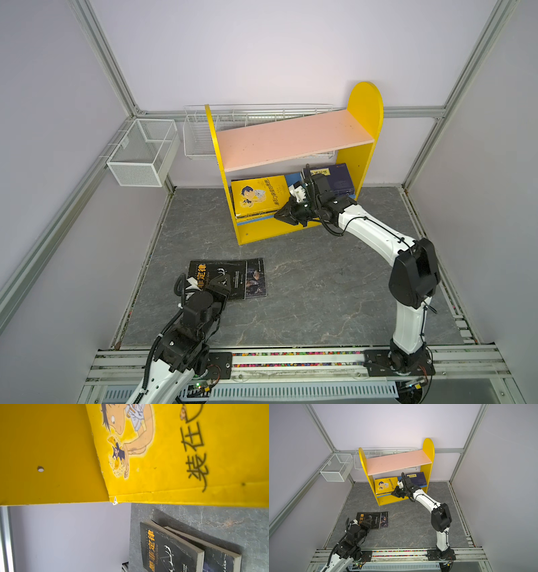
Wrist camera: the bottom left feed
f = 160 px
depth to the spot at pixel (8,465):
18 centimeters
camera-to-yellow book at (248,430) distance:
6 centimeters
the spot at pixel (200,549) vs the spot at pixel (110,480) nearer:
the spot at pixel (110,480)
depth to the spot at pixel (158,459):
12 centimeters
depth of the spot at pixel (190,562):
29 centimeters
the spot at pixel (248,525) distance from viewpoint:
22 centimeters
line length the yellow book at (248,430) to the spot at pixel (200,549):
28 centimeters
